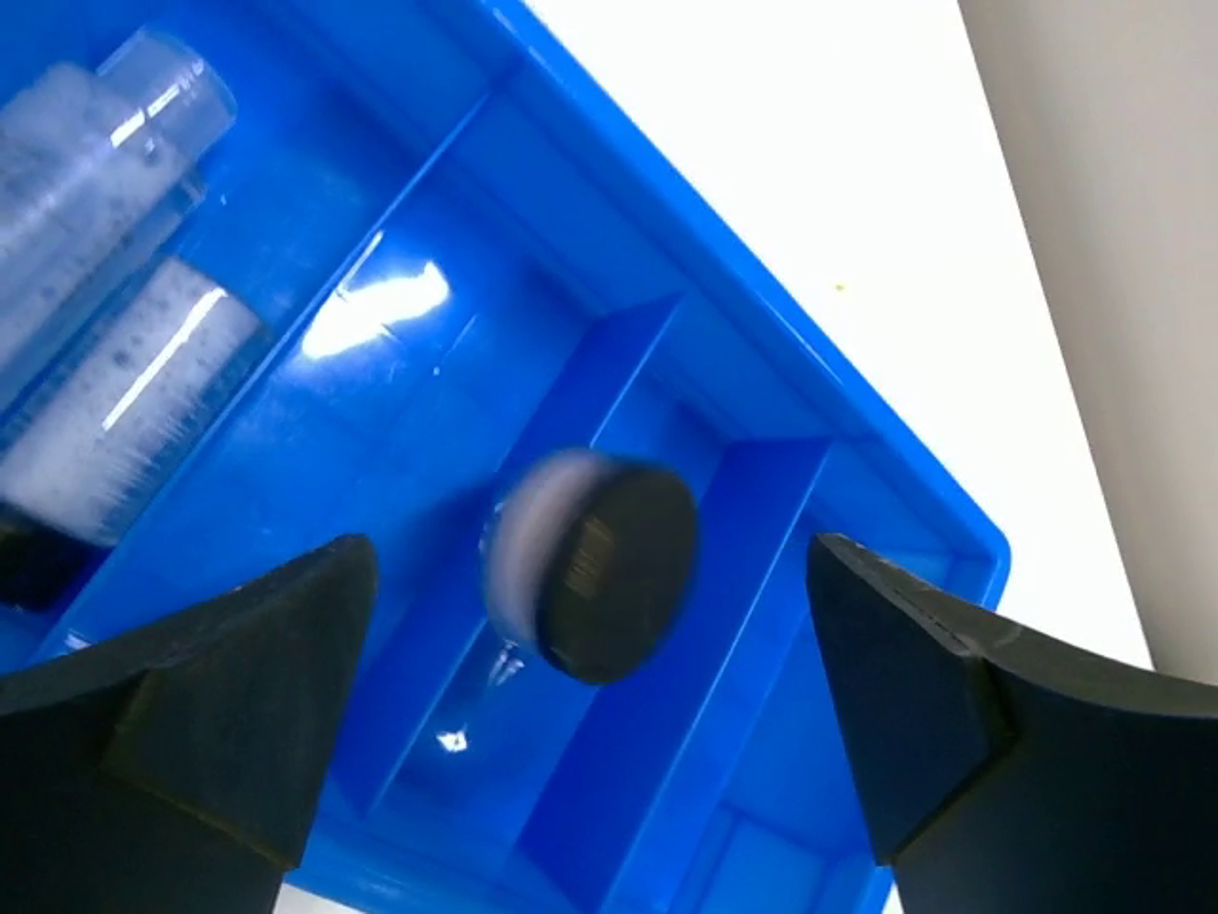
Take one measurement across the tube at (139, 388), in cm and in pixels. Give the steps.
Real size ≈ 6.8 cm
Opposite edges: (38, 517), (220, 287)
Apparent size = √((220 − 38)² + (517 − 287)²) = 293 px
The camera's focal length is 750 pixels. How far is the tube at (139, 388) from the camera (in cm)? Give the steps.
Distance from the camera = focal length × real size ÷ apparent size = 750 × 6.8 ÷ 293 = 17.4 cm
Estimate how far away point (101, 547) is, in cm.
17.9
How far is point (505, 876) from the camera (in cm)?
22.6
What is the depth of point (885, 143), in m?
0.375
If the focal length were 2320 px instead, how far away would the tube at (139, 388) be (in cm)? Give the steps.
Distance from the camera = focal length × real size ÷ apparent size = 2320 × 6.8 ÷ 293 = 53.8 cm
